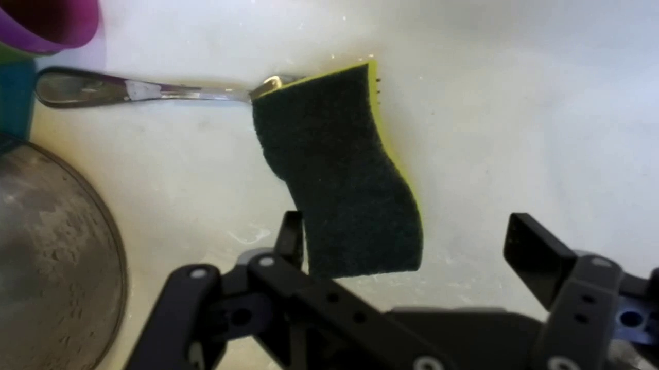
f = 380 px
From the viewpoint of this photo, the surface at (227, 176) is 0.239m away.
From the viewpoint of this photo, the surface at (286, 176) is 0.215m away.
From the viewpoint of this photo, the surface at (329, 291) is 0.093m away.
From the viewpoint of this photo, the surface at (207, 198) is 0.241m away.
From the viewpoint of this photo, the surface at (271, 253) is 0.120m away.
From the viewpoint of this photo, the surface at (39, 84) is 0.233m away.
